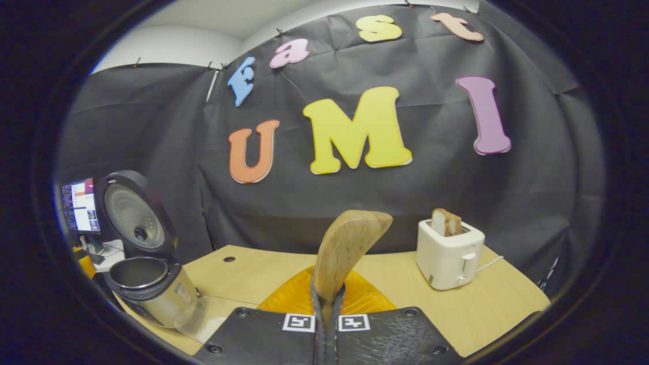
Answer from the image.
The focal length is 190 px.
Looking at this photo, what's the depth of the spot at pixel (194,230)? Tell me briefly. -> The camera sees the spot at pixel (194,230) at a depth of 93 cm.
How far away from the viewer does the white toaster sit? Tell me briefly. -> The camera sees the white toaster at a depth of 31 cm.
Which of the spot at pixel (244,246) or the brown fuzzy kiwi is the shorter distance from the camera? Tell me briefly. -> I can't spot any brown fuzzy kiwi.
